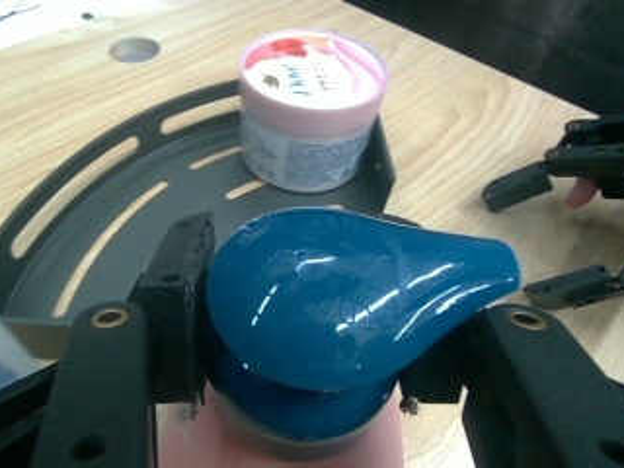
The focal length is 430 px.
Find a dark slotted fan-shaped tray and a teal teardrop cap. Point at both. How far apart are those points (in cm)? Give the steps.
Dark slotted fan-shaped tray: at (82, 223), depth ≈ 27.4 cm
Teal teardrop cap: at (348, 293), depth ≈ 7.4 cm
Gap in the image plane ≈ 12.8 cm
Depth gap = 27.4 − 7.4 = 20.0 cm
Distance = √(gap in the image plane² + depth gap²) = √(12.8² + 20.0²) = 23.7 cm
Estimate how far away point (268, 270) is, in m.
0.078
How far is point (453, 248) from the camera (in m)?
0.081
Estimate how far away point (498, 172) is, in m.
0.323
